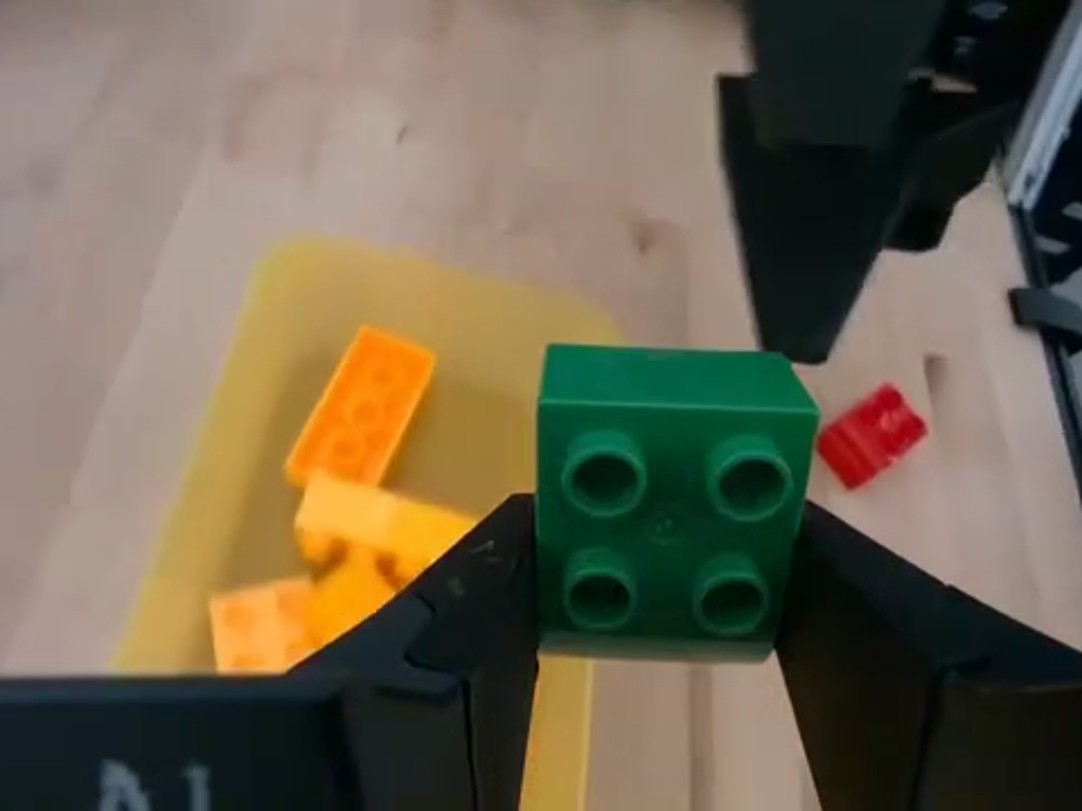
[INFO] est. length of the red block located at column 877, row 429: 4.7 cm.
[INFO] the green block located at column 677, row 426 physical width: 3.1 cm.
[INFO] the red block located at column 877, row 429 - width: 3.0 cm.
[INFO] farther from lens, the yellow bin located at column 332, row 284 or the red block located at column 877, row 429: The red block.
